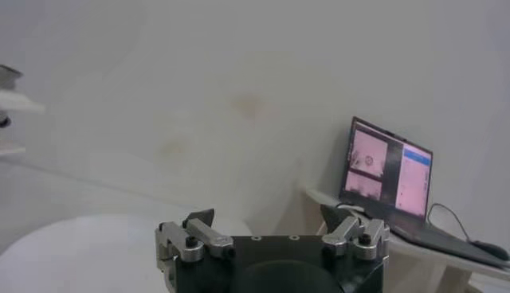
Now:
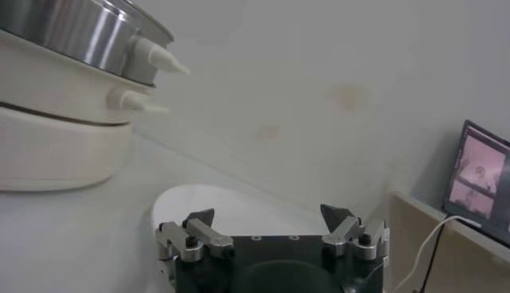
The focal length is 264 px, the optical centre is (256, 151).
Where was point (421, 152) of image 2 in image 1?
[322, 148]
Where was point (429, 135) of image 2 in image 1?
[326, 133]
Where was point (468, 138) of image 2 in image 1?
[357, 132]
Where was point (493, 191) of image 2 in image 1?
[380, 175]
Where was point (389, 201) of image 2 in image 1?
[299, 197]
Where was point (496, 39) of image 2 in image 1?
[368, 45]
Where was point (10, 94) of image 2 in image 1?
out of view
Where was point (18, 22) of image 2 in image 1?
out of view
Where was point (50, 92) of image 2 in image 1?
out of view
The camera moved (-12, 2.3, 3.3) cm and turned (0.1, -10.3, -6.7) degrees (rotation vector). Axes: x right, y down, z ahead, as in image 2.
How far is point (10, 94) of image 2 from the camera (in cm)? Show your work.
In image 1: out of view, so can't triangulate
Estimated depth ≈ 22.7 cm
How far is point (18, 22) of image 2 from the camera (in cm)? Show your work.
In image 1: out of view, so can't triangulate
Estimated depth ≈ 20.9 cm
